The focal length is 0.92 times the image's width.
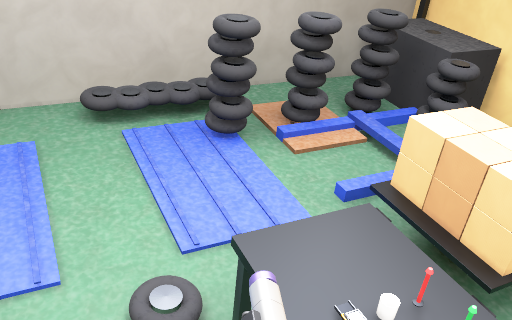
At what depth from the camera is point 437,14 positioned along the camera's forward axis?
6411 millimetres

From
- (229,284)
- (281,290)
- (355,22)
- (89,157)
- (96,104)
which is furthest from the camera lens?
(355,22)

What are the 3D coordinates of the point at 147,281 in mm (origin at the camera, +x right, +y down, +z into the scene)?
(-673, 754, 2941)

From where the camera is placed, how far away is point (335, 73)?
6715 mm

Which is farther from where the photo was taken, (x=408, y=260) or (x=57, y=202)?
(x=57, y=202)

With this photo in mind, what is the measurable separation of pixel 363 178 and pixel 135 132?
7.371 feet

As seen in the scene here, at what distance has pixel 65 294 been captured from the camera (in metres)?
2.950

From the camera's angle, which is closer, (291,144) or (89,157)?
(89,157)

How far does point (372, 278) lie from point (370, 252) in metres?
0.179

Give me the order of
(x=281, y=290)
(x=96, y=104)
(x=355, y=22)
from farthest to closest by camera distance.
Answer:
(x=355, y=22) > (x=96, y=104) > (x=281, y=290)

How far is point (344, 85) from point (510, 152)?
3.757 meters

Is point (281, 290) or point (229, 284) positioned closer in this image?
point (281, 290)

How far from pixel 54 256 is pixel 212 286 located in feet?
3.541

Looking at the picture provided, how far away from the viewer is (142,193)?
12.899 ft

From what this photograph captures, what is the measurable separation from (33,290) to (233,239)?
1.485 meters

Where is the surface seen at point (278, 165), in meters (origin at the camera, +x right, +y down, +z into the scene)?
(0.214, 0.052, 4.519)

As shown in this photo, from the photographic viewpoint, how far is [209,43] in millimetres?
4381

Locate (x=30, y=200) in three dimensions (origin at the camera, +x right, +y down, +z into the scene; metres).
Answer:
(-1.740, 0.313, 3.660)

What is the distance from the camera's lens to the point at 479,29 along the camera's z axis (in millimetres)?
5870

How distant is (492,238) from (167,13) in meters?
3.993

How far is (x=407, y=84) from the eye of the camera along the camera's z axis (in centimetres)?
580.4

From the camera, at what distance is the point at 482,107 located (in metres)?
6.003

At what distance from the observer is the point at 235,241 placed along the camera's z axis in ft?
7.495
